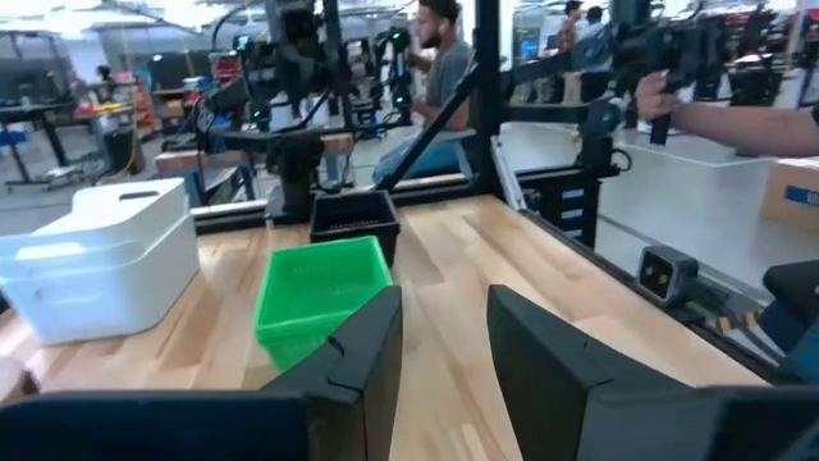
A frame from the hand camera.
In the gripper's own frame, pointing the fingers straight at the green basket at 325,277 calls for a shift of 0.110 meters left and 0.150 meters down.
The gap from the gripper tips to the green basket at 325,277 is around 0.376 meters.
